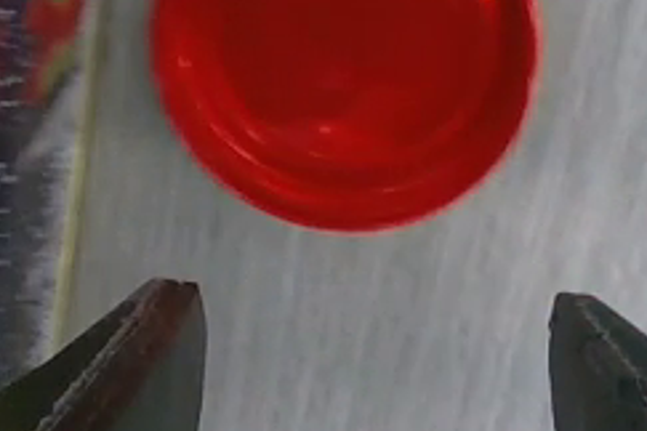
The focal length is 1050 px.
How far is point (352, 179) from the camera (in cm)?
18.9
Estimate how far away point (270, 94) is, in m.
0.19
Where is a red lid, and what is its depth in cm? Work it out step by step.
Position in the image: (344, 14)
Edge pixels: (153, 42), (536, 42)
Size in the image = 536 − 153 = 383 px
Physical size ≈ 6.5 cm
Distance from the camera = focal length × physical size ÷ size in the image = 1050 × 6.5 ÷ 383 = 17.8 cm
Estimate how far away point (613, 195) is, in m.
0.19
